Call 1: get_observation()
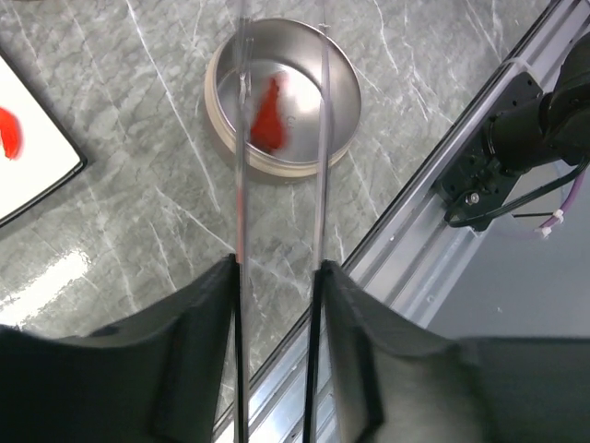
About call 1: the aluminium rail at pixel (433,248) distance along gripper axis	12 cm
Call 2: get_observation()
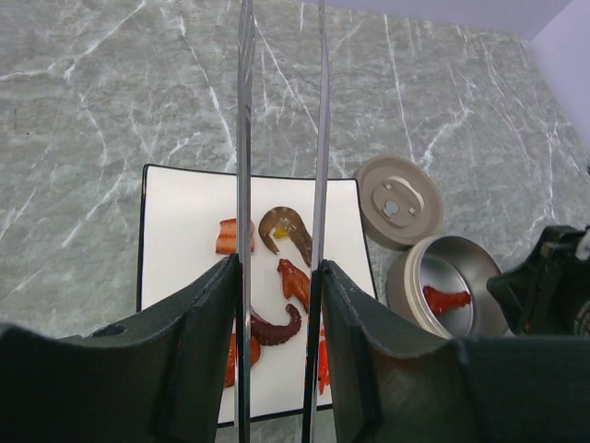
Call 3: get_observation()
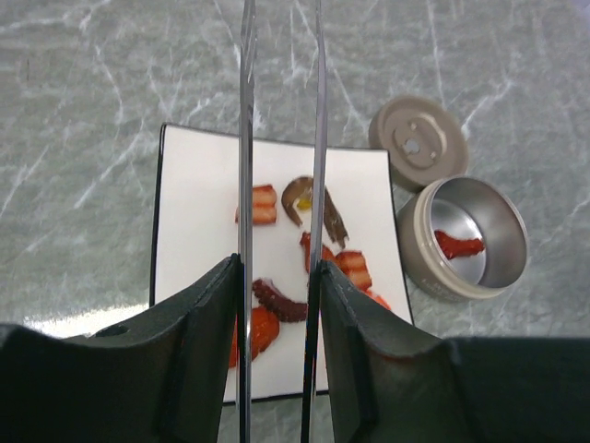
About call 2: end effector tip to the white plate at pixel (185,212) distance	19 cm
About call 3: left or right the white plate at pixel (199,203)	left
